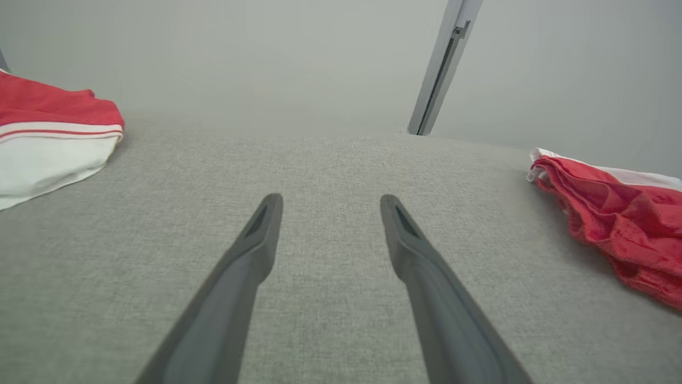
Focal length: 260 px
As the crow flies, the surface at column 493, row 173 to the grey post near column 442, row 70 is 42 cm.
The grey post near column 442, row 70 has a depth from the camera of 61 cm.
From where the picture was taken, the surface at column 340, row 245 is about 18 cm away.
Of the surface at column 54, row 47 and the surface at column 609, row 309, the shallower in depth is the surface at column 609, row 309.
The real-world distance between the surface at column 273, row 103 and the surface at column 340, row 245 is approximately 54 cm.
